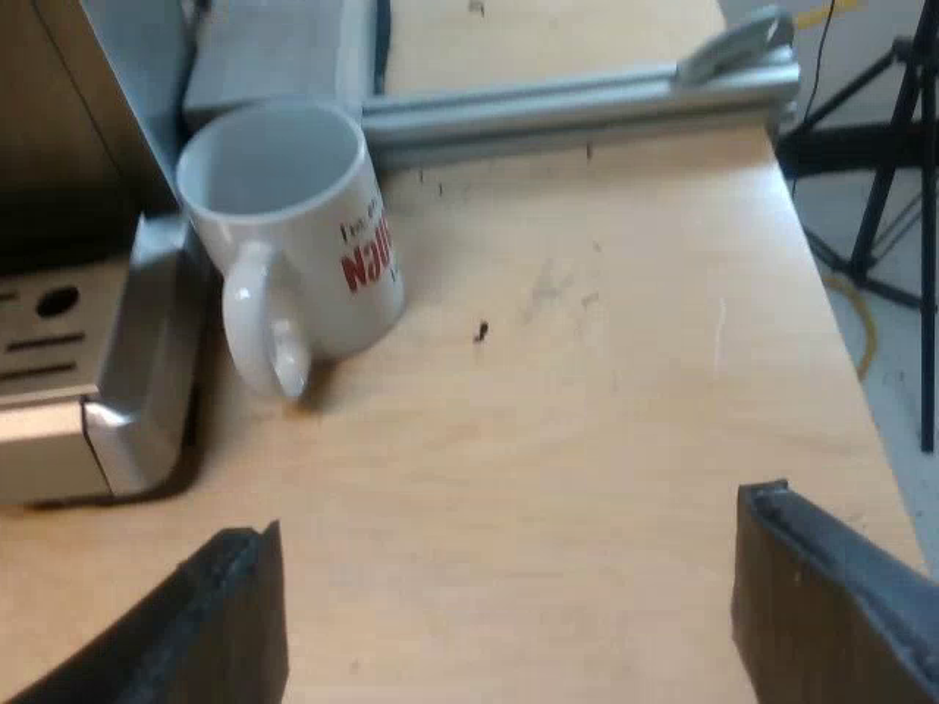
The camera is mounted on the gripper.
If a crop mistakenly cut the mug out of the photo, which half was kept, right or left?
right

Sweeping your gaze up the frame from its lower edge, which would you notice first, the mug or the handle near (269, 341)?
the handle

